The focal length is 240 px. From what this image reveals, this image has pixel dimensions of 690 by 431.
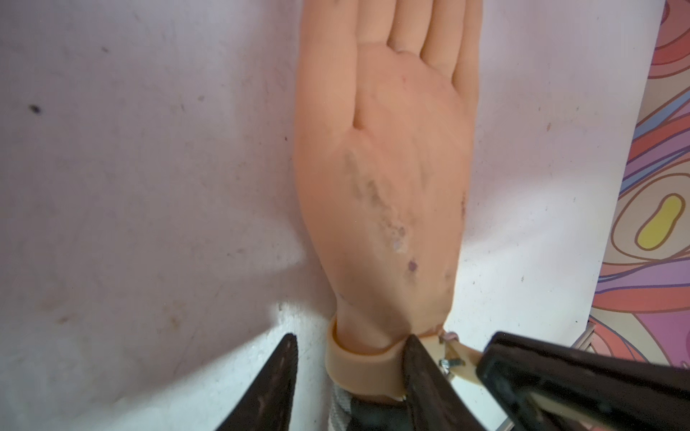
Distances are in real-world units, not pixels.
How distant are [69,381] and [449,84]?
0.15 meters

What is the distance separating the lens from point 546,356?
91mm

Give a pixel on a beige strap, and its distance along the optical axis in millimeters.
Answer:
[362,369], 93 millimeters

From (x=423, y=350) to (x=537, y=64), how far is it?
0.20 m

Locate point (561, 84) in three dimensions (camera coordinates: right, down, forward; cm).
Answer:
(18.2, -10.0, 20.1)

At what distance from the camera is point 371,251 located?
3.14 inches

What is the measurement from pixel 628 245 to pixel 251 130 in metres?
0.65

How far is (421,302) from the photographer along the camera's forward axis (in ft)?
0.31

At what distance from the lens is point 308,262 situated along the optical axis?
10.6 cm

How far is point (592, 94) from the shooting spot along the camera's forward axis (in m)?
0.24

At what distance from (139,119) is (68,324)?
0.190ft

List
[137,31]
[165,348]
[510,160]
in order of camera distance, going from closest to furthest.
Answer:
[137,31]
[165,348]
[510,160]

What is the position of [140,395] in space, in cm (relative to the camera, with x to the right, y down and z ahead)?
(-6.9, 5.8, 8.2)

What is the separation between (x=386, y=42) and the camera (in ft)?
0.27

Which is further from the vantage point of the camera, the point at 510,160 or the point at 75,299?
the point at 510,160

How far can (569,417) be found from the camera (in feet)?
0.28

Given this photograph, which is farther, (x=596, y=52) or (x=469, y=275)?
(x=596, y=52)

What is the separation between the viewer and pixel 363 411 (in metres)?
0.10
